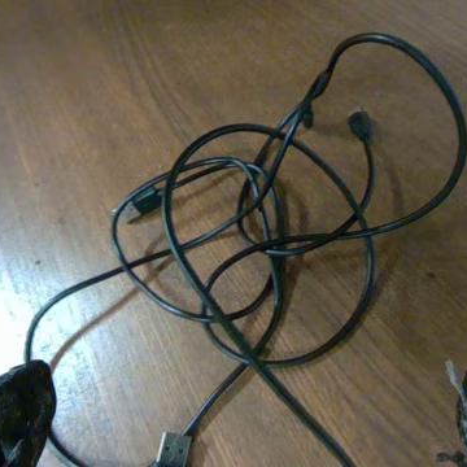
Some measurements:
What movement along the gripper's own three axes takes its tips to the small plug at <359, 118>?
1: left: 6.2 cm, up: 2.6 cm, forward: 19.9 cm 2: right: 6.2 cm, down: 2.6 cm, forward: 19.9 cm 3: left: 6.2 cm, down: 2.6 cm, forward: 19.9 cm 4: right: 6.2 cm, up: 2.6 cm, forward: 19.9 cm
4
